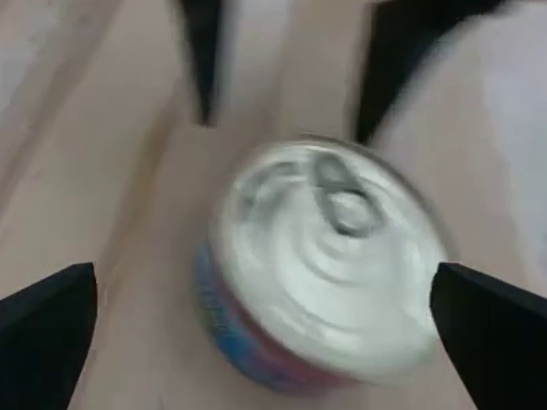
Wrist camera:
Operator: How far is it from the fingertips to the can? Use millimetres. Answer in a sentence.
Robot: Measured from the fingertips, the can is 34 millimetres away.
